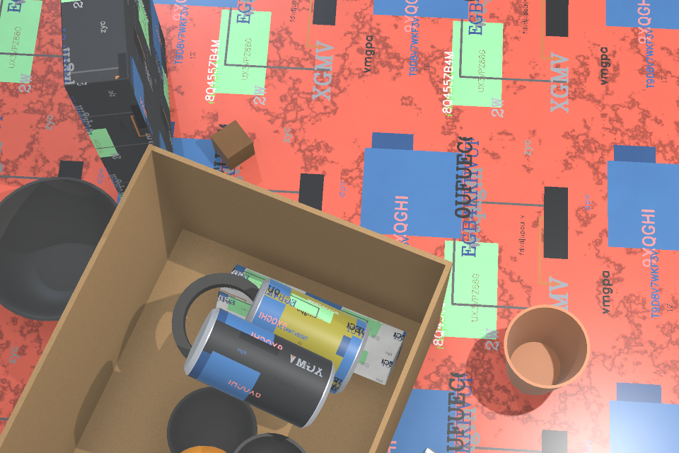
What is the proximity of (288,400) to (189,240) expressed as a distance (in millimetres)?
316

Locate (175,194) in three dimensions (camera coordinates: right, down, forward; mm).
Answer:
(-165, -32, 1242)

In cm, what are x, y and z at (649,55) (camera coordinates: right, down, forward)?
(35.3, -19.4, 141.4)

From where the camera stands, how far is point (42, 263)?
1.336 meters

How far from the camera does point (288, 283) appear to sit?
1326 millimetres

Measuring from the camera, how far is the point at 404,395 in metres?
1.164

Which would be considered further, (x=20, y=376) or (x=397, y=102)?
(x=397, y=102)

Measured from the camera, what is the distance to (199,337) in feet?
3.595

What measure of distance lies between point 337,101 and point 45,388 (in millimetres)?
484

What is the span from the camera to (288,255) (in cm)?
127.7

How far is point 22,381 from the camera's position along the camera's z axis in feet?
4.255

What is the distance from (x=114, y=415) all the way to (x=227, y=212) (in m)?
0.247

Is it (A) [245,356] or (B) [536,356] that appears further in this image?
(B) [536,356]

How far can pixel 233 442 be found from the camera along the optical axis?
4.153 feet

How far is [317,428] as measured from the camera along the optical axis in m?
1.273

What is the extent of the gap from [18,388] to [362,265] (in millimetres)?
392

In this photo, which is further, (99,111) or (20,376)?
(20,376)
